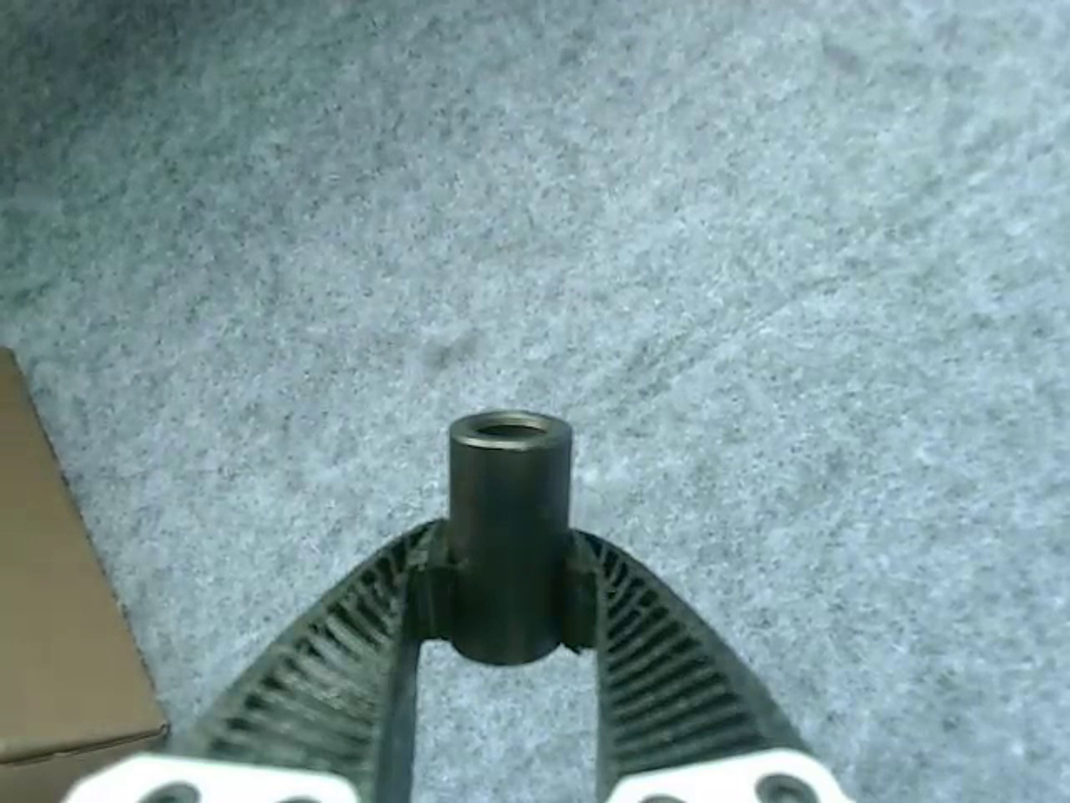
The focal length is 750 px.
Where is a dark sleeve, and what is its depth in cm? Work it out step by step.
Location: (507, 521)
Endpoints: (506, 665), (511, 412)
Apparent span = sqrt((511 - 506)^2 + (665 - 412)^2) = 253 px
Actual span: about 4.0 cm
Distance from the camera = focal length * actual span / apparent span = 750 * 4.0 / 253 = 11.9 cm
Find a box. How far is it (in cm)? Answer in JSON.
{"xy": [49, 636], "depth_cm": 19.1}
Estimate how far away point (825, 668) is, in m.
0.159
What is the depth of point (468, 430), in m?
0.116
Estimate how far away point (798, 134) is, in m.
0.191
